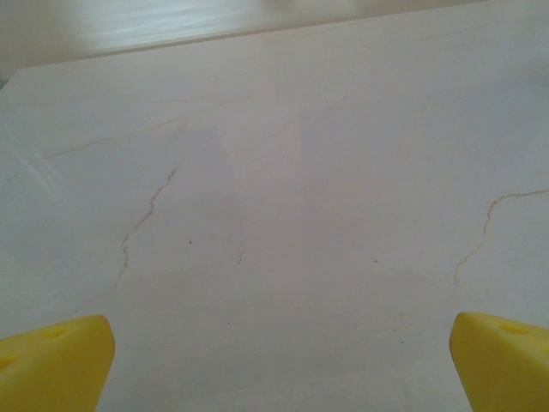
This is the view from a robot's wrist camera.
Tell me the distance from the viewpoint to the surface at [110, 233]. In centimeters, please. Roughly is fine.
21 centimeters
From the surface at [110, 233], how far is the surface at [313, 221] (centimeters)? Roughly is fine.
13 centimeters
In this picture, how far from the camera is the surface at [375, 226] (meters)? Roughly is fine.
0.19 meters
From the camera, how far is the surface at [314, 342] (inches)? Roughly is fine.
6 inches
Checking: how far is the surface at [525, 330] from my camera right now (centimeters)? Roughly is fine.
8 centimeters
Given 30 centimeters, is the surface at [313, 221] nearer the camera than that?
yes
